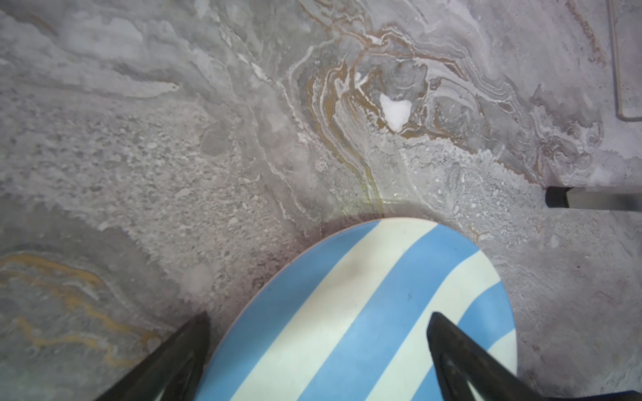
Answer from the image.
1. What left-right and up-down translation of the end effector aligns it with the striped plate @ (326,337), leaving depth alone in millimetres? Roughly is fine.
Right by 5 mm, down by 19 mm
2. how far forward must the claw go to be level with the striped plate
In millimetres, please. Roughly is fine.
8 mm
